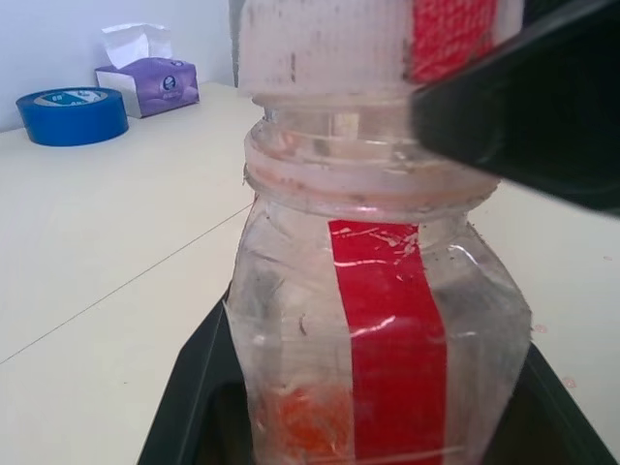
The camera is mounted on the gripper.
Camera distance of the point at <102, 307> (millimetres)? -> 235
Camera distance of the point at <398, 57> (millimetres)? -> 73
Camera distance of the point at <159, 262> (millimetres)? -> 274
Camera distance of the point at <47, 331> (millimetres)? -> 217
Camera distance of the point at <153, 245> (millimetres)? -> 291
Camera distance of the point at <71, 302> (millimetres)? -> 237
